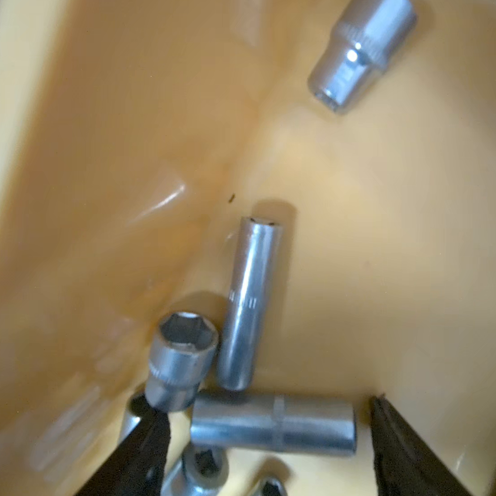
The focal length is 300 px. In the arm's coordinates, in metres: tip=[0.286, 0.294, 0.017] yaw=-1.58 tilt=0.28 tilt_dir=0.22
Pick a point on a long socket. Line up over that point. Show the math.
Long socket: pixel (273, 424)
Going straight down, the gripper lands at: (277, 422)
Error right in the picture ≈ -0.001 m
Error up in the picture ≈ 0.005 m
Picture right, in the arm's axes = (cos(yaw), sin(yaw)) = (cos(-1.58), sin(-1.58)) = (-0.009, -1.000)
Picture up, in the arm's axes = (-sin(yaw), cos(yaw)) = (1.000, -0.009)
Move = error right × picture right + error up × picture up = -0.001 × (-0.009, -1.000) + 0.005 × (1.000, -0.009) = (0.005, 0.001) m
Goal = tip + move = (0.286, 0.294) + (0.005, 0.001) = (0.291, 0.295) m
Distance to move = √(0.005² + 0.001²) = 0.005 m
Lined up already (within 0.02 m)? 0.005 < 0.02, so yes
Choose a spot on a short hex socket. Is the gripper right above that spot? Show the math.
Short hex socket: pixel (182, 361)
Going straight down, the gripper lands at: (277, 422)
Error right in the picture ≈ -0.026 m
Error up in the picture ≈ 0.024 m
Picture right, in the arm's axes = (cos(yaw), sin(yaw)) = (cos(-1.58), sin(-1.58)) = (-0.009, -1.000)
Picture up, in the arm's axes = (-sin(yaw), cos(yaw)) = (1.000, -0.009)
Move = error right × picture right + error up × picture up = -0.026 × (-0.009, -1.000) + 0.024 × (1.000, -0.009) = (0.024, 0.026) m
Goal = tip + move = (0.286, 0.294) + (0.024, 0.026) = (0.310, 0.320) m
Distance to move = √(0.024² + 0.026²) = 0.035 m
Lined up (within 0.02 m)? 0.035 ≥ 0.02, so no
